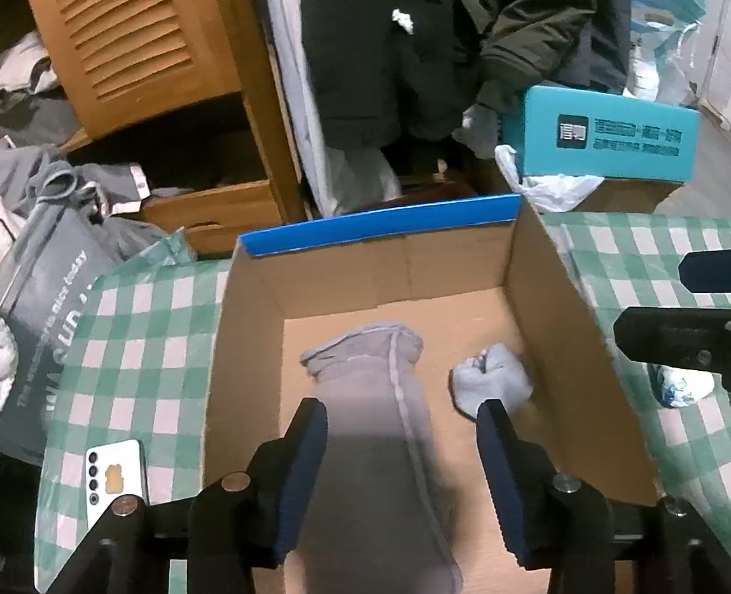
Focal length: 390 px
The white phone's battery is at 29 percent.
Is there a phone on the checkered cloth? Yes, a white one
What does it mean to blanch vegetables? Boil briefly, then chill in ice water
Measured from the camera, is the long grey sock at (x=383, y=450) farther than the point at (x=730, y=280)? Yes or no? Yes
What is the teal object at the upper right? A teal box
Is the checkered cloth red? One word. No
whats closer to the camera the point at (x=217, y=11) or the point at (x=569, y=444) The point at (x=569, y=444)
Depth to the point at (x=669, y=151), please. 46.6 cm
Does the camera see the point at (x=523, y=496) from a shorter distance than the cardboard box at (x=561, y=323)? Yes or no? Yes
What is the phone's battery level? 29 percent
